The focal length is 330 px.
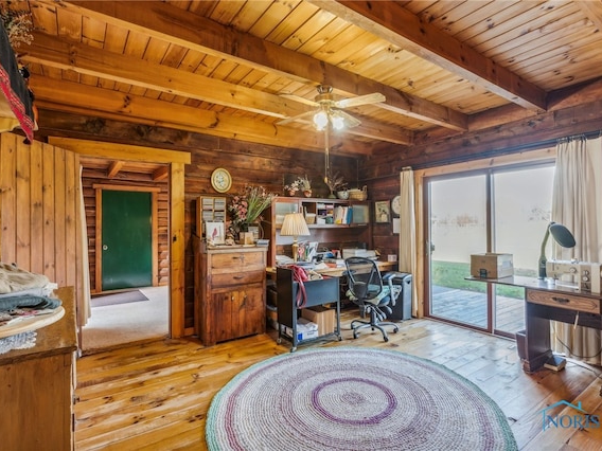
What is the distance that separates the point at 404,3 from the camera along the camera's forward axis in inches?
73.0

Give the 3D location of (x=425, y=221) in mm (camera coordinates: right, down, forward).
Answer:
(1703, -50, 4449)

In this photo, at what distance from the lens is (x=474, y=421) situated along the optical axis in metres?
2.13

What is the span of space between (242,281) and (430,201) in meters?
2.72

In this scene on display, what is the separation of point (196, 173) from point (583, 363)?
4.42 metres

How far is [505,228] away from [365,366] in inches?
90.4

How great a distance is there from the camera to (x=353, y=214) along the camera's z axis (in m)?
5.02

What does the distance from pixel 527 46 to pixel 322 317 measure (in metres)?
3.00

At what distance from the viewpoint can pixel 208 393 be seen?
261 centimetres

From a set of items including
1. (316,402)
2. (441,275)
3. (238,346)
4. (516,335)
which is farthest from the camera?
(441,275)

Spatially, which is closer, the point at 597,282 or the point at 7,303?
the point at 7,303

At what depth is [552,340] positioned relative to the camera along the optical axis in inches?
124

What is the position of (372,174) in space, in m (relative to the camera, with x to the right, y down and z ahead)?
(1.13, -0.80, 5.14)

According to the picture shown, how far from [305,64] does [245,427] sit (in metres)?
2.54

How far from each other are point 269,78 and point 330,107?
2.34 feet

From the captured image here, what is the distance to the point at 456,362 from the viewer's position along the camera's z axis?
9.88ft

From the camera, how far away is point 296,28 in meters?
2.13

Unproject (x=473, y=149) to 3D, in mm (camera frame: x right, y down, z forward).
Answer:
(2069, -907, 3887)

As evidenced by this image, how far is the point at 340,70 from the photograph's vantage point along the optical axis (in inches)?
104

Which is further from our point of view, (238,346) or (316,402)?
(238,346)

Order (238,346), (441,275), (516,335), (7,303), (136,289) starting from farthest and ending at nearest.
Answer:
(136,289) > (441,275) > (238,346) > (516,335) > (7,303)

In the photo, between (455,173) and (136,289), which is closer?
(455,173)

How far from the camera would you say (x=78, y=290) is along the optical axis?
3291 mm
